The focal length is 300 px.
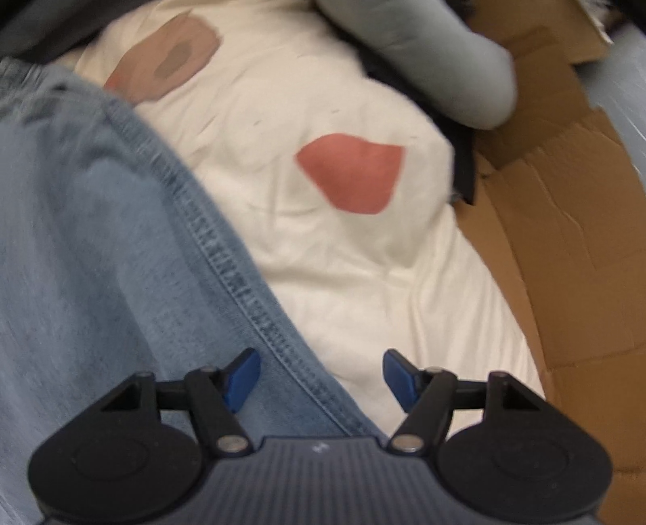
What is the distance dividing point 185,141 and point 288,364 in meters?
0.147

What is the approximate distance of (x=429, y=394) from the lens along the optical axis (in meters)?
0.082

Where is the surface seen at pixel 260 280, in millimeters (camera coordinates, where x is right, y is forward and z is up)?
(-31, 149, 2)

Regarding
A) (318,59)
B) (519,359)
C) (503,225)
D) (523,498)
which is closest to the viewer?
(523,498)

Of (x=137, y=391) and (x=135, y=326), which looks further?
(x=135, y=326)

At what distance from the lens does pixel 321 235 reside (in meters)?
0.185

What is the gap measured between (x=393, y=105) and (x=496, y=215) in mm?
261

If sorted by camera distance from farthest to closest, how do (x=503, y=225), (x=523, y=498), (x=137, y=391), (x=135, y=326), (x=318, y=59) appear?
1. (x=503, y=225)
2. (x=318, y=59)
3. (x=135, y=326)
4. (x=137, y=391)
5. (x=523, y=498)

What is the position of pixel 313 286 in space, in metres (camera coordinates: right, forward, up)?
(-0.005, 0.186, -0.001)

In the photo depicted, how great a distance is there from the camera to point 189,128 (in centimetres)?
15.3

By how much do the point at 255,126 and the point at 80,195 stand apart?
111 millimetres

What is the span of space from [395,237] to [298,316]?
0.091 meters

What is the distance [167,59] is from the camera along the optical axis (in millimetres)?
143

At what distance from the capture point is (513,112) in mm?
269

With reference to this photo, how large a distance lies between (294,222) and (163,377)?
0.379ft

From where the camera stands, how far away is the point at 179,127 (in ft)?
0.501

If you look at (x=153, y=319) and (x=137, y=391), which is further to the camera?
(x=153, y=319)

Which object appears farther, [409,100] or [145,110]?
[409,100]

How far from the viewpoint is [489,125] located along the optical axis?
23.2 cm

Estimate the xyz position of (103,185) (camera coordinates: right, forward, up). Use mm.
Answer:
(-118, 121, 53)

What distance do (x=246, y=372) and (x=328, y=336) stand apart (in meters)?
0.074

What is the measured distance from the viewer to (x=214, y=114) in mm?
154

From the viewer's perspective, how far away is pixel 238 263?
14.5 cm
